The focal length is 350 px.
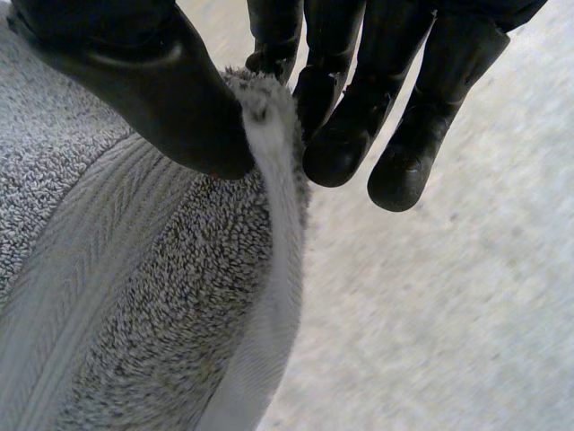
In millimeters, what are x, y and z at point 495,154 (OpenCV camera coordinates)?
(382, -104, 633)

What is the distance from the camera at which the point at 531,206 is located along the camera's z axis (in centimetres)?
60.3

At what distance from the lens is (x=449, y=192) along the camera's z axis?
25.41 inches

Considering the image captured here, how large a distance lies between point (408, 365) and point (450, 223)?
0.262 metres

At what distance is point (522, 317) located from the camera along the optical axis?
0.585 meters

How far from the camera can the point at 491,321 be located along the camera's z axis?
1.960ft

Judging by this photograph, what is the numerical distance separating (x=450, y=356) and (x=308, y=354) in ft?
0.808

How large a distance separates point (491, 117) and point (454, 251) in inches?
10.27

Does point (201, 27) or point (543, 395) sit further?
point (201, 27)

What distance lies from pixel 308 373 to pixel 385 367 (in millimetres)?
135

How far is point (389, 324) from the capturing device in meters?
0.629

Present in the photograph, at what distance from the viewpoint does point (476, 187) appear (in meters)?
0.634

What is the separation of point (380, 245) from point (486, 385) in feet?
0.946

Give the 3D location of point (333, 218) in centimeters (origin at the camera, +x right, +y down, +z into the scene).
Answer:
(9.3, 1.2, 67.1)

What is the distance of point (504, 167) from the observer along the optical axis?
2.056 feet

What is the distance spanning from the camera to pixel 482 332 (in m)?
0.598

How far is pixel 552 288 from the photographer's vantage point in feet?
1.890

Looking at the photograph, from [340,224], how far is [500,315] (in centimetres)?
31.0

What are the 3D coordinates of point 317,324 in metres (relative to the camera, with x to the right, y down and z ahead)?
(0.061, 0.205, 0.647)
